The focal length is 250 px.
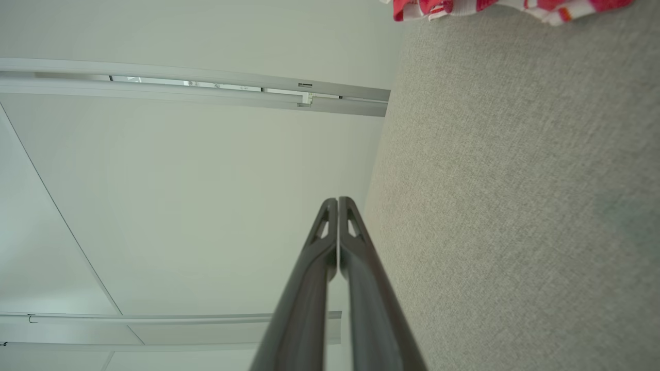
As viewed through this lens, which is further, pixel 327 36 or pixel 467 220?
pixel 327 36

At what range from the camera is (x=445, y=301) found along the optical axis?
0.21 meters

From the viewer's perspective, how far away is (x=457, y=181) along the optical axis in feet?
0.66

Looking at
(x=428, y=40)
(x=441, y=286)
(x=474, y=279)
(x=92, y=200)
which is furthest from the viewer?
(x=92, y=200)

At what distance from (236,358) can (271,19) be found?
1273mm

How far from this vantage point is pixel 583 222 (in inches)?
4.50

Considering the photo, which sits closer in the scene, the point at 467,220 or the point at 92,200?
the point at 467,220

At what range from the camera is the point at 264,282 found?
39.86 inches

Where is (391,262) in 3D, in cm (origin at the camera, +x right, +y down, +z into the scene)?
(7.8, 9.8, 32.0)

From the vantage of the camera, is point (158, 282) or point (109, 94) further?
point (158, 282)

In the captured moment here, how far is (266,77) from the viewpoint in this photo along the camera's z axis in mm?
639

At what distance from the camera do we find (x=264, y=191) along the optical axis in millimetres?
798

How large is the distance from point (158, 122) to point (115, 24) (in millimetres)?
230

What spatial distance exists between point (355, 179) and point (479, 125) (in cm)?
62.6

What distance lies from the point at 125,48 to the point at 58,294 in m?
1.01

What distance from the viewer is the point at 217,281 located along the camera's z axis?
3.188ft

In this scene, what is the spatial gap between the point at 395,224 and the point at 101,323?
4.493 feet

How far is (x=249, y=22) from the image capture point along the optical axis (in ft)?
1.88

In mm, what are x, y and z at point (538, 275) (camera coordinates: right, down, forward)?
(114, 50, 135)

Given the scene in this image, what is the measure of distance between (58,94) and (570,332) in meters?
0.97

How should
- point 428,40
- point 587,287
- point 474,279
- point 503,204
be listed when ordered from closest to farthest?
1. point 587,287
2. point 503,204
3. point 474,279
4. point 428,40

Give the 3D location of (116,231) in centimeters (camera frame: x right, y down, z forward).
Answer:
(-68.8, 15.1, 80.1)

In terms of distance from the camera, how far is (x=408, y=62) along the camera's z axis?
0.32m
